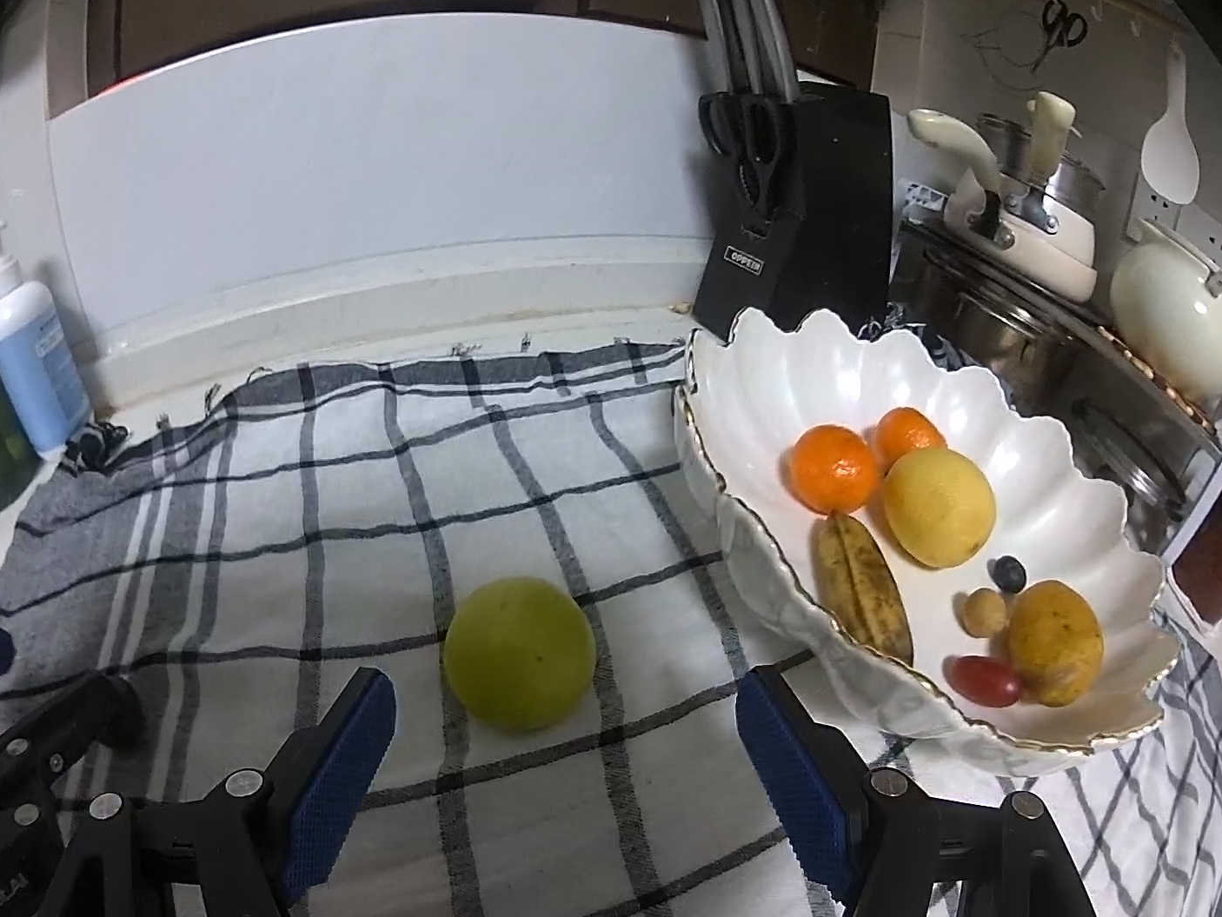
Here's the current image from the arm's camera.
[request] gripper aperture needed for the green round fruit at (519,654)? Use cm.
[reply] 4.8 centimetres
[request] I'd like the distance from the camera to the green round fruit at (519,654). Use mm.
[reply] 151 millimetres
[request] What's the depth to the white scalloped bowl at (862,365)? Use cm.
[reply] 28.7 centimetres
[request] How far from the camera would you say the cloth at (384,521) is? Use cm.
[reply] 23.5 centimetres
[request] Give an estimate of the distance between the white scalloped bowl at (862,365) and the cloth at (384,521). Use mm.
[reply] 290 millimetres
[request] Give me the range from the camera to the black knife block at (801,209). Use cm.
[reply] 29.3 centimetres
